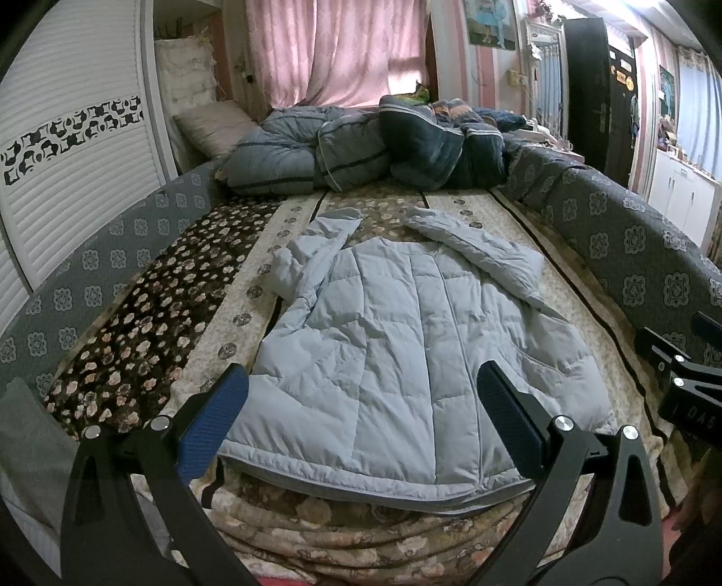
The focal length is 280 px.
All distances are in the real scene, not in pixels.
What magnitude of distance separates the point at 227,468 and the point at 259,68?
7.701 feet

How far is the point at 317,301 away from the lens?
55.1 cm

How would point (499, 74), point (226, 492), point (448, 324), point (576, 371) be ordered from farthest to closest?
point (499, 74) → point (448, 324) → point (576, 371) → point (226, 492)

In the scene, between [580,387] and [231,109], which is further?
[231,109]

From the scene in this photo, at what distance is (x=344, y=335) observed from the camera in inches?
18.45

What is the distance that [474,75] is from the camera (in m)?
1.553

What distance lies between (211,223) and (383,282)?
3.043 ft

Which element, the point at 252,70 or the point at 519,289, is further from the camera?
the point at 252,70

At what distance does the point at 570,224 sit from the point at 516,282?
1.281 feet

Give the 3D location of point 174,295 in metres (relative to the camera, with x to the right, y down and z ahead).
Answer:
(-0.558, 0.020, 0.709)

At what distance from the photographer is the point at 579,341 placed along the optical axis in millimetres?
358

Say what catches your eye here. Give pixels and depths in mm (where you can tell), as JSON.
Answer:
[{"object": "floral bedspread", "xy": [149, 323], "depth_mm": 608}, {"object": "white wardrobe", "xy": [67, 148]}, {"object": "pale blue quilted puffer jacket", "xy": [407, 350], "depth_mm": 417}, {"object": "pillow", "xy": [212, 121], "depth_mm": 1436}]

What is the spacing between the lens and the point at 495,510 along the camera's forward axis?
233 millimetres

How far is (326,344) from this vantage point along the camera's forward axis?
45.1cm

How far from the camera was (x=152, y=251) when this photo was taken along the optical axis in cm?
88.1

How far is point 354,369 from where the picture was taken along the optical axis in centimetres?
39.3

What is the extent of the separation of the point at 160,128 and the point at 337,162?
1058mm

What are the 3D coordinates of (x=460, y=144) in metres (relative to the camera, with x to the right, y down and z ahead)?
(0.425, -0.607, 1.017)
